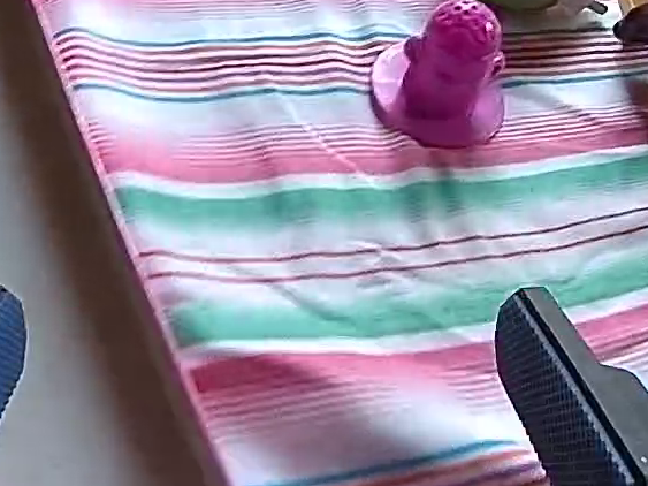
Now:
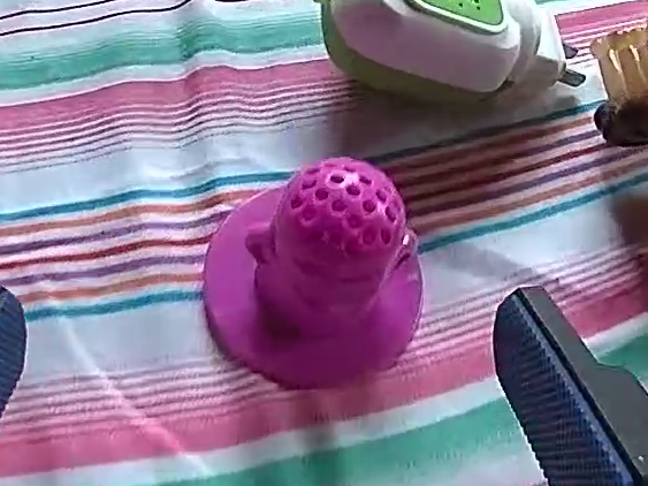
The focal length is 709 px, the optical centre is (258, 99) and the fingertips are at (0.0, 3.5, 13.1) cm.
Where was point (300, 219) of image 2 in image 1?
[444, 22]
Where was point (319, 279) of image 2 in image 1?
[452, 61]
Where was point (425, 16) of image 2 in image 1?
out of view
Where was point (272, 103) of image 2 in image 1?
out of view
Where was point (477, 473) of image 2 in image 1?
[544, 209]
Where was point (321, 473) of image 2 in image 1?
[446, 193]
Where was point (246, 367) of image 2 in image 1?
[398, 131]
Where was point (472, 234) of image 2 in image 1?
[534, 82]
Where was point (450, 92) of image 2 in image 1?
out of view
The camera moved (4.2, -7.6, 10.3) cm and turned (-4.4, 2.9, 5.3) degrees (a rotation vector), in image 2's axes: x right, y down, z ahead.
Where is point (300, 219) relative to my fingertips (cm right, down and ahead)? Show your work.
In image 1: (444, 22)
Lens distortion: small
Corrected for the turn = (444, 22) rotated by (4.4, -2.9, -5.3) degrees = (398, -48)
Disparity in y = -48 - 219 = -267 px
Pixels from centre = -48 - 99 = -147 px
Depth = (focal length * move down - pixels from centre * move ahead) / disparity = (709 * (-7.6) - (-147) * 10.3) / (-267) = (-5388.4 - (-1514.1)) / (-267) = -3874.3 / (-267) = 14.5 cm
Right of the camera = (x - centre x) * depth / focal length = (300 - 258) * 14.5 / 709 = 0.9 cm
Down from the camera = (y - centre y) * depth / focal length = (219 - 99) * 14.5 / 709 = 2.5 cm
From the fingertips = (right, down, depth) - fingertips = (0.9, 2.5, 14.5) - (0.0, 3.5, 13.1) = (0.9, -1.0, 1.4) cm
Between the fingers? no
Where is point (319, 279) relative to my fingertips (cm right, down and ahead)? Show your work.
In image 1: (452, 61)
Lens distortion: small
Corrected for the turn = (452, 61) rotated by (4.4, -2.9, -5.3) degrees = (409, -9)
Disparity in y = -9 - 279 = -288 px
Pixels from centre = -9 - 99 = -108 px
Depth = (focal length * move down - pixels from centre * move ahead) / disparity = (709 * (-7.6) - (-108) * 10.3) / (-288) = (-5388.4 - (-1112.4)) / (-288) = -4276 / (-288) = 14.8 cm
Right of the camera = (x - centre x) * depth / focal length = (319 - 258) * 14.8 / 709 = 1.3 cm
Down from the camera = (y - centre y) * depth / focal length = (279 - 99) * 14.8 / 709 = 3.8 cm
From the fingertips = (right, down, depth) - fingertips = (1.3, 3.8, 14.8) - (0.0, 3.5, 13.1) = (1.3, 0.3, 1.7) cm
Between the fingers? no
